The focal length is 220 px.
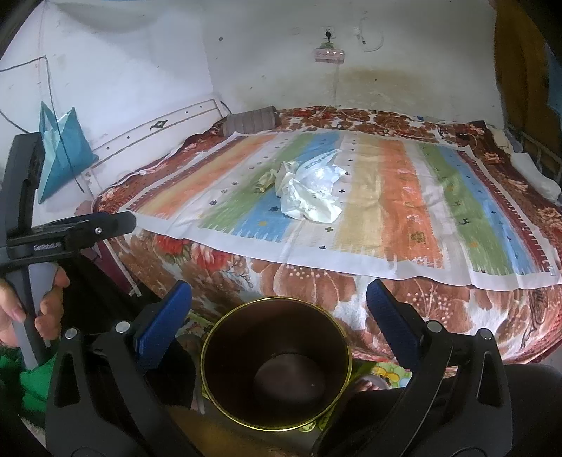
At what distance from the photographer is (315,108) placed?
127.2 centimetres

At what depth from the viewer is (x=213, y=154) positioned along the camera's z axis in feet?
3.289

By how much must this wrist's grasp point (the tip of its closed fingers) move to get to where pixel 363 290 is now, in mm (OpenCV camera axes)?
(136, 74, 192)

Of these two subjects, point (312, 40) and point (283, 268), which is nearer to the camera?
point (283, 268)

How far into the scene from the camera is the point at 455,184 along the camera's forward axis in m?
0.503

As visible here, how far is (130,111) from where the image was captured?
3.060 feet

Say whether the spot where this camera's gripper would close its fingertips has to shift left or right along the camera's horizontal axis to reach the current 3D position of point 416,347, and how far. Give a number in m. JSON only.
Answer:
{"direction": "right", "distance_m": 0.051}

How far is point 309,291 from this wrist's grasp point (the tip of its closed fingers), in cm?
24.2

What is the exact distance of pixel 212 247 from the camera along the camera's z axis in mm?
441

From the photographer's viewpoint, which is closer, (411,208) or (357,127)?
(411,208)

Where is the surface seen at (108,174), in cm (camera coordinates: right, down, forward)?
(-91.3, -25.6, 87.3)

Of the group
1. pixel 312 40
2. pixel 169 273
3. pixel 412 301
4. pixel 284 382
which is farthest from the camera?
pixel 312 40

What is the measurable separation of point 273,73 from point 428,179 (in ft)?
4.057

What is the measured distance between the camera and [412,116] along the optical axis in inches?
38.74

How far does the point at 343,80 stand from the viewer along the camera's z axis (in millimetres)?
1086

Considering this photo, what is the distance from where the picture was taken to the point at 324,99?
48.13 inches

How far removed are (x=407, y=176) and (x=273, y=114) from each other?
3.286 ft

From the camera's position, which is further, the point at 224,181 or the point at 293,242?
the point at 224,181

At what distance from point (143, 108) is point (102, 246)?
0.882m

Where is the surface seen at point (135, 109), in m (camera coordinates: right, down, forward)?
(-0.870, -0.685, 0.962)

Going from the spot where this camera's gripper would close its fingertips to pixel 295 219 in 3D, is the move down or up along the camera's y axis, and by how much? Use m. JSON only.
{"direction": "up", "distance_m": 0.044}

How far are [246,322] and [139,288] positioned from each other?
26.75 inches

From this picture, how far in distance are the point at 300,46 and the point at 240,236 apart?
1316mm

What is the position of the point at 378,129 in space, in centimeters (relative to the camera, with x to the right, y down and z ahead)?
(53.0, -49.1, 98.3)

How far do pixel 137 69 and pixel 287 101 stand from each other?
41.67 inches

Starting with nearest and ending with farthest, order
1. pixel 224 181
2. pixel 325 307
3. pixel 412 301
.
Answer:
1. pixel 412 301
2. pixel 325 307
3. pixel 224 181

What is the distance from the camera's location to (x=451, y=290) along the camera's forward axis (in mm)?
261
